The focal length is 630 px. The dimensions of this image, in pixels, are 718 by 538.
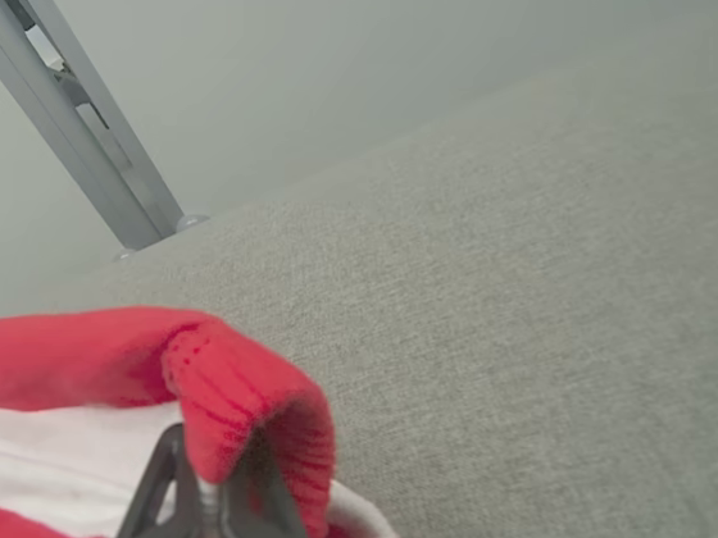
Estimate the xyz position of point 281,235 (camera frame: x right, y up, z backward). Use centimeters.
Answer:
(-3.3, 1.4, -26.8)

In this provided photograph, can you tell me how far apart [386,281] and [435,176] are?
0.067m

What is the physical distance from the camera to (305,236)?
0.851ft

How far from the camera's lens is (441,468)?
0.145 m

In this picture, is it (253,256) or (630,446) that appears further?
(253,256)

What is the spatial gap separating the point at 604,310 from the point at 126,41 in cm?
47.7

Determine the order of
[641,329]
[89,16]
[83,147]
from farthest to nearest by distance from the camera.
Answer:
[83,147] → [89,16] → [641,329]

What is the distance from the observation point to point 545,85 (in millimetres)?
291

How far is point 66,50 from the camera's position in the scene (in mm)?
523

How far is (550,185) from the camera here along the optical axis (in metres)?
0.226

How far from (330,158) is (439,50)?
11.8 centimetres

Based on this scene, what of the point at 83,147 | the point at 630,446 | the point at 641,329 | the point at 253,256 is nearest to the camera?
the point at 630,446

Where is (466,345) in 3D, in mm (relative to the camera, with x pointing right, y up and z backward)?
(27, -20, -175)

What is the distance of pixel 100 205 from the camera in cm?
59.5

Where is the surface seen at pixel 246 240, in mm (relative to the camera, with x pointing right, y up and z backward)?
(-49, 13, -277)

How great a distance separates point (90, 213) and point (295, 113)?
0.709ft

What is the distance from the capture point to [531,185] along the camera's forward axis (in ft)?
0.753

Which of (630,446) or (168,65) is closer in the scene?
(630,446)

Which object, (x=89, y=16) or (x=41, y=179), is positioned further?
(x=41, y=179)

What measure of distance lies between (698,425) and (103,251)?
1.907ft

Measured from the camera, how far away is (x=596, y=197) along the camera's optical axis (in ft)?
0.690

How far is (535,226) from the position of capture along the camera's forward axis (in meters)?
0.209

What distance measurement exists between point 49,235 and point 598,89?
0.513 meters
